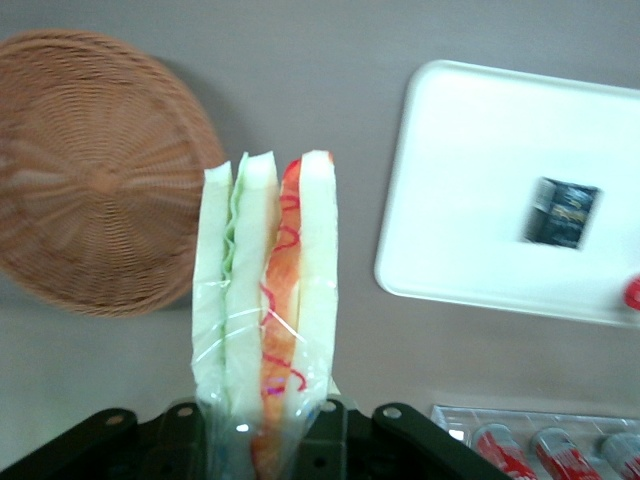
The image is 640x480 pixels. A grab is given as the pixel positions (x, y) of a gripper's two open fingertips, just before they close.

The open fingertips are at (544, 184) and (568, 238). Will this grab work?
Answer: No

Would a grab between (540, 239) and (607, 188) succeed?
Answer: No

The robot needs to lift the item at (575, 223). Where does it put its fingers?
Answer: [[552, 247], [574, 176]]

